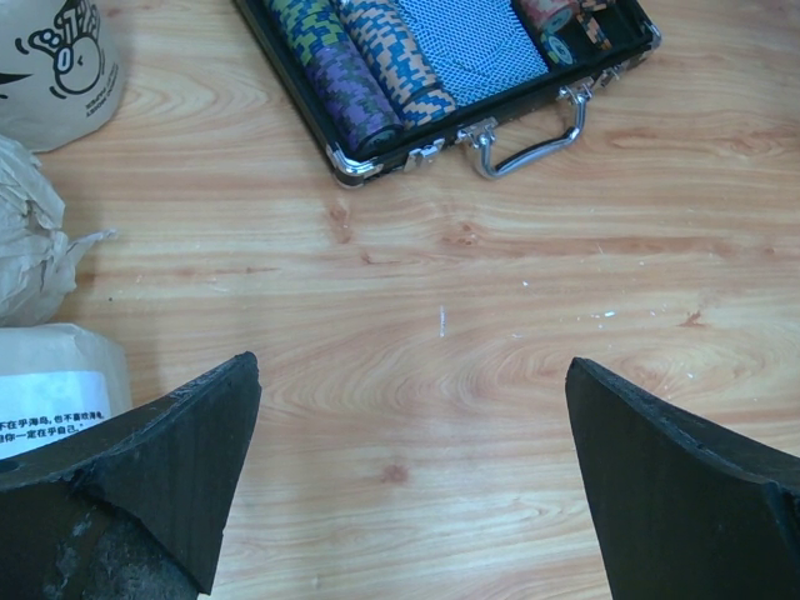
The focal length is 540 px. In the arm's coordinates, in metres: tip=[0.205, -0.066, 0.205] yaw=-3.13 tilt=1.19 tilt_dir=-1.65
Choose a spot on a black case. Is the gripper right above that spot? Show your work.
Black case: pixel (468, 128)
Where the gripper would land: (339, 420)
Error right in the picture: about 0.072 m
Error up in the picture: about 0.195 m
Picture right, in the arm's axes = (cos(yaw), sin(yaw)) = (cos(-3.13), sin(-3.13)) = (-1.000, -0.012)
Picture up, in the arm's axes = (-sin(yaw), cos(yaw)) = (0.012, -1.000)
Move = error right * picture right + error up * picture up = 0.072 * (-1.000, -0.012) + 0.195 * (0.012, -1.000) = (-0.070, -0.196) m
New position = tip + move = (0.205, -0.066) + (-0.070, -0.196) = (0.135, -0.262) m
Length of the move = sqrt((-0.070)^2 + (-0.196)^2) = 0.208 m
Lined up (within 0.02 m)? 0.208 >= 0.02, so no
